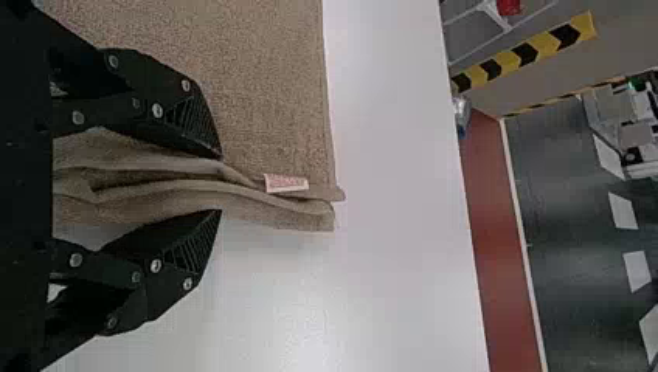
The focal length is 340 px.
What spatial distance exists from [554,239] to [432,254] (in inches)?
138.43

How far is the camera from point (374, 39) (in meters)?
0.349

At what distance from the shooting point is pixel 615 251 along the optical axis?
15.694 feet

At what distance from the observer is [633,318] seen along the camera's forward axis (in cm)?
466.5

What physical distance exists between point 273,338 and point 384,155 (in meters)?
0.186

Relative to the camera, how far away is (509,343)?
7.199 feet

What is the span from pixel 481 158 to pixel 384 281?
2387mm

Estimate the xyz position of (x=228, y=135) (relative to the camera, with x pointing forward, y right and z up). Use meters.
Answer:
(0.226, -0.070, 0.033)

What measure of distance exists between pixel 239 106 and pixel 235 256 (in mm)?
102

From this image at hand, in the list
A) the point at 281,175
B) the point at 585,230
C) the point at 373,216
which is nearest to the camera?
the point at 281,175

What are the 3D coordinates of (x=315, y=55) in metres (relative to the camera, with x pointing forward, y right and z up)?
(0.281, -0.015, 0.108)

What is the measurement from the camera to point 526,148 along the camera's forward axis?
10.402ft

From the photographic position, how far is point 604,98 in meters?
5.498

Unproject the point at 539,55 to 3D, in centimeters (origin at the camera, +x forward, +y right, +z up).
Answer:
(180.2, 110.7, 70.0)

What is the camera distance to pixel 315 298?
23.9 cm

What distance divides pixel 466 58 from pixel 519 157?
1.374m

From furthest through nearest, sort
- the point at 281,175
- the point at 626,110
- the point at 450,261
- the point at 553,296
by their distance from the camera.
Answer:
the point at 626,110, the point at 553,296, the point at 450,261, the point at 281,175

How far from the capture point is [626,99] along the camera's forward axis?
5378 millimetres

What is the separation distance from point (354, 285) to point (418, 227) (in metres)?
0.103

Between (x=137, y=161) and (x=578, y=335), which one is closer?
(x=137, y=161)

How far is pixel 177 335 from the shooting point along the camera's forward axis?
17.9 centimetres

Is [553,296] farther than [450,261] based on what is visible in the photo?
Yes

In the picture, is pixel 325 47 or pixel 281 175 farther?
pixel 325 47
